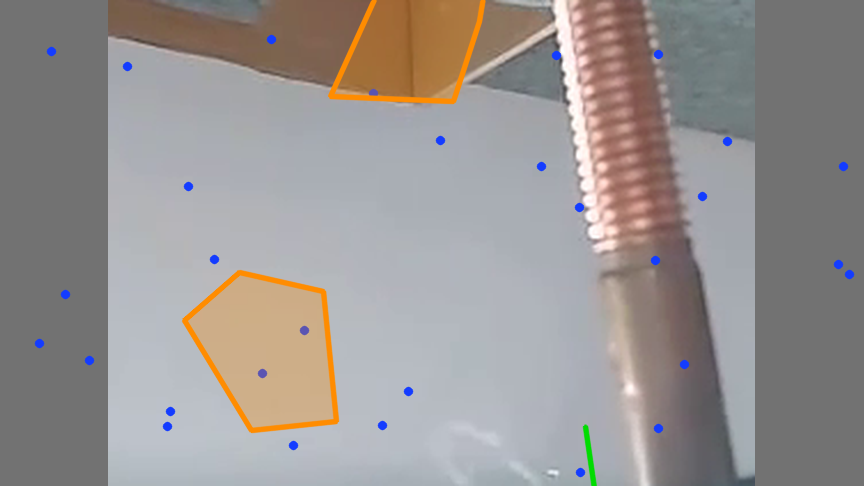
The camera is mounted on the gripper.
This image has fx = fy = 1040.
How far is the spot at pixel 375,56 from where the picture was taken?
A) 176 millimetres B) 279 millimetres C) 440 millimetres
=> C)
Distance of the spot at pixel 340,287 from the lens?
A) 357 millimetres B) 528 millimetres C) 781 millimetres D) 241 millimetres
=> B)
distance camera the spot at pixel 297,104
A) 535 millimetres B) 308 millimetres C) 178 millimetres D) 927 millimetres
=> A)
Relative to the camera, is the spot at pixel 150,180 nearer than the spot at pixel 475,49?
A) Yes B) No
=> B)
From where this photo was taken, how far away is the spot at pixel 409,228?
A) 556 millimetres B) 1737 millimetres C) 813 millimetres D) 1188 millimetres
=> A)
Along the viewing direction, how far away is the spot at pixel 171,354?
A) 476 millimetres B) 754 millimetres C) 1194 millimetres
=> A)
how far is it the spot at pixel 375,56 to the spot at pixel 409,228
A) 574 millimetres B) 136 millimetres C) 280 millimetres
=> B)
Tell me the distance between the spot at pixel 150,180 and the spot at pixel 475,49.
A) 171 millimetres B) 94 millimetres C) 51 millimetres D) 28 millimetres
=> A)
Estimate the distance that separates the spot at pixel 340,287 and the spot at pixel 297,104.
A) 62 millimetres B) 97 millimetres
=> B)
